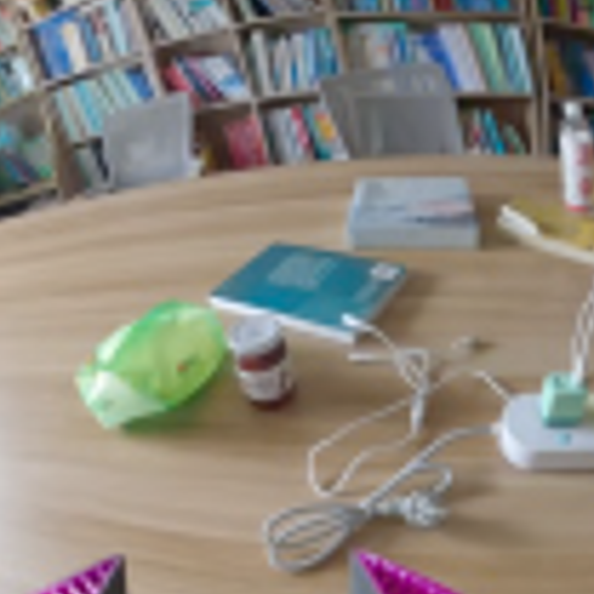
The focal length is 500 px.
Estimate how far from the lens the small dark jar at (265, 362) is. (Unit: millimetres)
490

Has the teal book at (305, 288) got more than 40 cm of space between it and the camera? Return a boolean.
true

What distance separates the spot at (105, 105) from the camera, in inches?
83.4

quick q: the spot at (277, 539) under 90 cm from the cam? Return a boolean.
true

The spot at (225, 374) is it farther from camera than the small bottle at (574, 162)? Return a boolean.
false

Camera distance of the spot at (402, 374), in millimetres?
539

